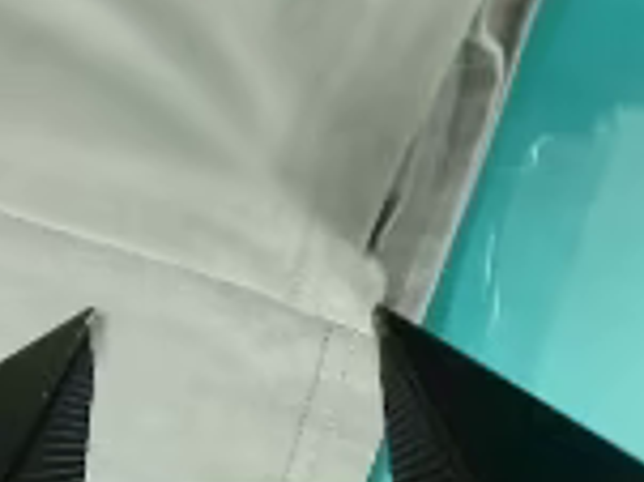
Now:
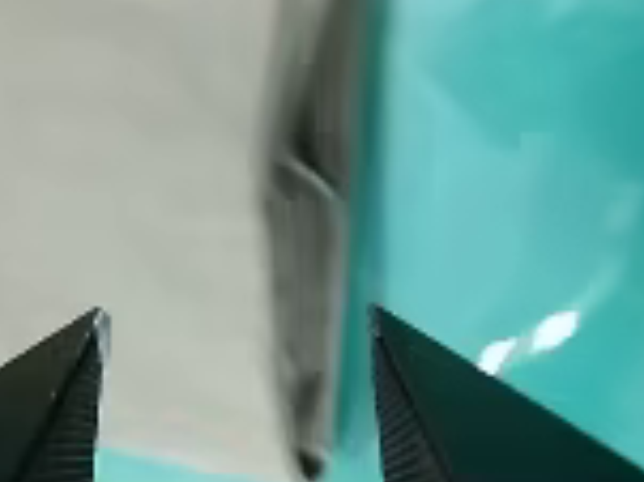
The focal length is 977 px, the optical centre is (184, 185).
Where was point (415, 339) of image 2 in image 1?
on the gripper
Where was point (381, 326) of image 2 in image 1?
on the gripper
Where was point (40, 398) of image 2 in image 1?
on the gripper
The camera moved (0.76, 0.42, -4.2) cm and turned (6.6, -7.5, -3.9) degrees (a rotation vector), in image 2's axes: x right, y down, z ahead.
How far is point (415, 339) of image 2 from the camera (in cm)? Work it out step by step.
Same point in image 1: it moves with the camera, so can't triangulate
Depth ≈ 14.9 cm
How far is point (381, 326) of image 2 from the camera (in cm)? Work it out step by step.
Same point in image 1: it moves with the camera, so can't triangulate
Depth ≈ 15.7 cm
